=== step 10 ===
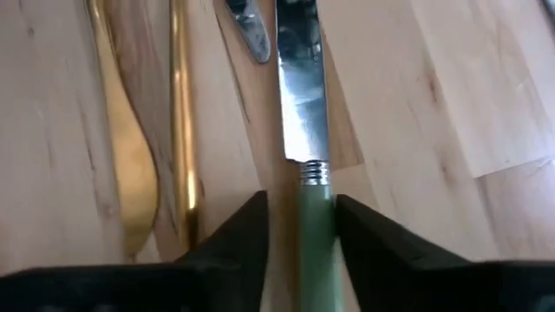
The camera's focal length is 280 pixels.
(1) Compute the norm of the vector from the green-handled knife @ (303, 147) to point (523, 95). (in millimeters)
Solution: ~99mm
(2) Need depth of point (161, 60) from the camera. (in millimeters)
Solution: ~105mm
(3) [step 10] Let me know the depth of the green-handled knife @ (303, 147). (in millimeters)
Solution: ~102mm
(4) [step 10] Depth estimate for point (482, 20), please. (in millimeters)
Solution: ~120mm
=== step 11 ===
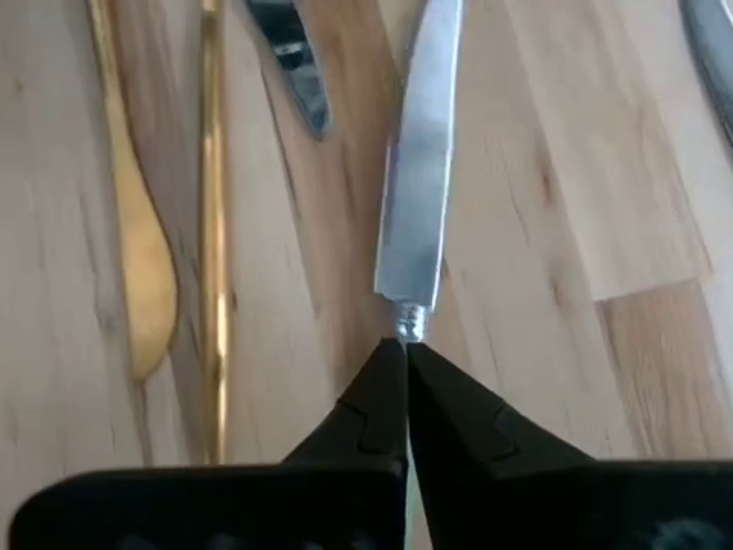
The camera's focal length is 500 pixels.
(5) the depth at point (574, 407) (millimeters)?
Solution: ~152mm
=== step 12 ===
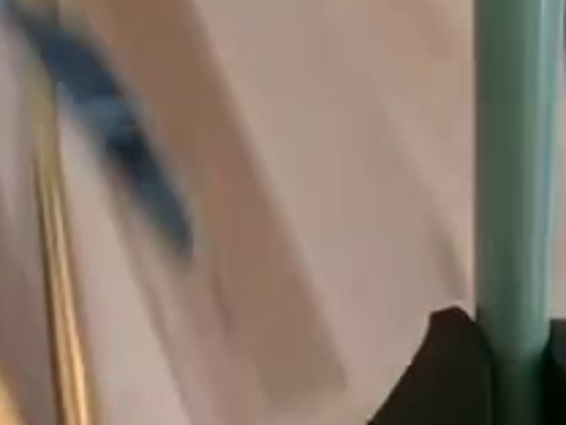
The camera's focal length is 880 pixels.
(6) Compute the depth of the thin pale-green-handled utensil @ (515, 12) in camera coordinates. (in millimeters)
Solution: ~87mm
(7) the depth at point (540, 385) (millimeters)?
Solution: ~89mm
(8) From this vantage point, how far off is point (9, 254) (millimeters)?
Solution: ~263mm
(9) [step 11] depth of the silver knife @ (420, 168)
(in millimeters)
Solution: ~153mm
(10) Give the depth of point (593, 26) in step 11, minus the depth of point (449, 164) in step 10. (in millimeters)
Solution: 60mm
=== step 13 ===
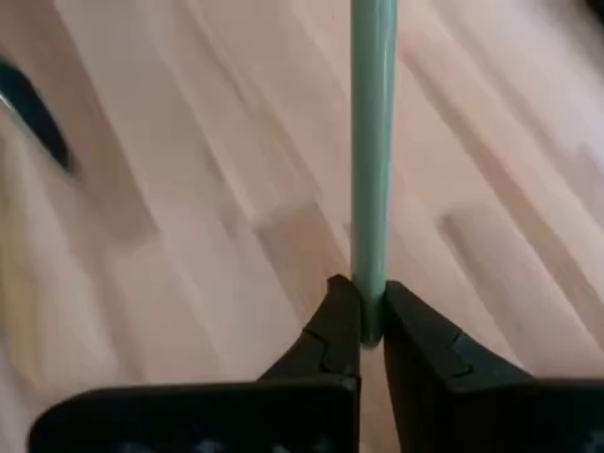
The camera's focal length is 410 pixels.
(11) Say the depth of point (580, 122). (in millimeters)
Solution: ~243mm
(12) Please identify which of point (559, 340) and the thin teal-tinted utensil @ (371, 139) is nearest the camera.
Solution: the thin teal-tinted utensil @ (371, 139)
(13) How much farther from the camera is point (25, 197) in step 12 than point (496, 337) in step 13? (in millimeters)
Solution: 64mm
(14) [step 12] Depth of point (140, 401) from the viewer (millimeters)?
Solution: ~247mm
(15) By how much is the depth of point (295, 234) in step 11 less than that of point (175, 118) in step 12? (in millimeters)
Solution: 125mm
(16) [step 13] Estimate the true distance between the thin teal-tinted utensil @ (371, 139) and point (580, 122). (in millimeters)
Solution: ~228mm
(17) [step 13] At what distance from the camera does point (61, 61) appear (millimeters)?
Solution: ~254mm
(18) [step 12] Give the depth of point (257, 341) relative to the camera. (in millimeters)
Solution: ~252mm
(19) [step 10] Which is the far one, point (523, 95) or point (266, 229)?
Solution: point (523, 95)
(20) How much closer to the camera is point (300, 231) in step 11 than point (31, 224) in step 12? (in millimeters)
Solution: 113mm
